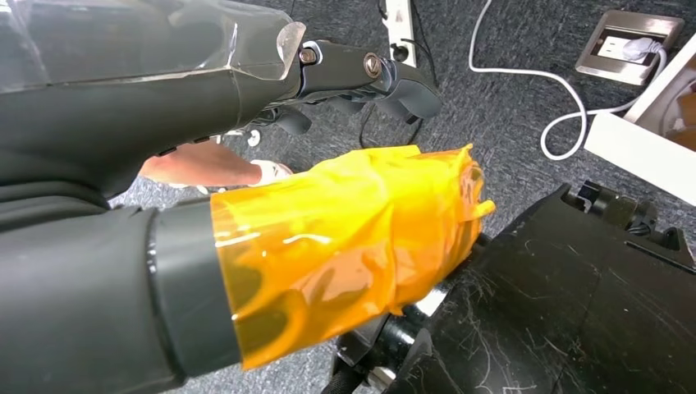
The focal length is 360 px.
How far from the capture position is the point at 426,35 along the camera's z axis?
2.657ft

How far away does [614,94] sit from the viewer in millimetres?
597

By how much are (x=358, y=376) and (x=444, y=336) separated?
6.2 cm

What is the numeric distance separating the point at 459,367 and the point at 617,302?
0.081 meters

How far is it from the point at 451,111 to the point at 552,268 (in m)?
0.634

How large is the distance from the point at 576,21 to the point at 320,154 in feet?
1.975

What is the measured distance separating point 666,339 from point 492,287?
0.067m

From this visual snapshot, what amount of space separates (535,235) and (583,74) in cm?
59.4

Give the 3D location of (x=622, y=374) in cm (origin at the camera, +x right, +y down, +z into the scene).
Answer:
(9.7, 6.2, 12.5)

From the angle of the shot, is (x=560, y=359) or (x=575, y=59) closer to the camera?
(x=560, y=359)

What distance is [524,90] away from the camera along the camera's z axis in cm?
67.7

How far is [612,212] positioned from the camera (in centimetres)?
23.5

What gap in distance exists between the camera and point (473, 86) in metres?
0.731

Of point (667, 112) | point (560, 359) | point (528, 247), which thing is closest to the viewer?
point (560, 359)

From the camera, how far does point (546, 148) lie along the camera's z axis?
0.639 meters

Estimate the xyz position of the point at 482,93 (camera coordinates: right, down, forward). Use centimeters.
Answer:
(27.0, -21.9, 71.9)

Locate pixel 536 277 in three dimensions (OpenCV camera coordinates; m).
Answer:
(0.084, 0.035, 0.159)

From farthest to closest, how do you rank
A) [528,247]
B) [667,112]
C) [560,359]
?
[667,112], [528,247], [560,359]

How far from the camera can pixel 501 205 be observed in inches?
26.19

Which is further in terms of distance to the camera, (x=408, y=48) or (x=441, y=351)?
(x=408, y=48)

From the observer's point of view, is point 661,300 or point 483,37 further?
point 483,37

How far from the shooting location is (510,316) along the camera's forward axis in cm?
14.1

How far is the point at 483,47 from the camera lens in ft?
2.407
